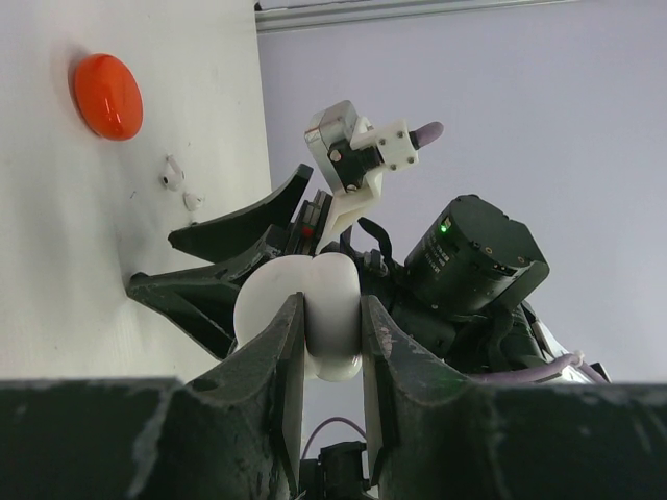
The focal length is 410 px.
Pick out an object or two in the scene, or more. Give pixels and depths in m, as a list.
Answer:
- white case [314,314]: 0.139 m

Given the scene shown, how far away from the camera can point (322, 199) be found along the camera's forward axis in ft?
0.851

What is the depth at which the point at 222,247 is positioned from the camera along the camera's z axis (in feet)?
1.001

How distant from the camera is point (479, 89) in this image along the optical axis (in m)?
0.798

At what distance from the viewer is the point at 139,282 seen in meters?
0.251

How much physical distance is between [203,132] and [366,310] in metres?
0.368

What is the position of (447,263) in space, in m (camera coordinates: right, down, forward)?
(0.060, 0.008, 0.226)

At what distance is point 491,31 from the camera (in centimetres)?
78.5

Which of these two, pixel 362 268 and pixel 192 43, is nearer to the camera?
pixel 362 268

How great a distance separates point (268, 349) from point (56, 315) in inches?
6.39

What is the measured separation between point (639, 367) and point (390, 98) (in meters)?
0.754

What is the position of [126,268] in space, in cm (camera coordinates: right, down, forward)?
(-13.9, 1.2, 26.3)

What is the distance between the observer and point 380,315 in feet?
0.395

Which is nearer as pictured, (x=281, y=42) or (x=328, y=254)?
(x=328, y=254)

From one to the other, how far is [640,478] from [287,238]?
0.200 metres

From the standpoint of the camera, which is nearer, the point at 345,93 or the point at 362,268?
the point at 362,268

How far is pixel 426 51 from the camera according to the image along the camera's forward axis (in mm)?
798

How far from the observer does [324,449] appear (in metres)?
0.579
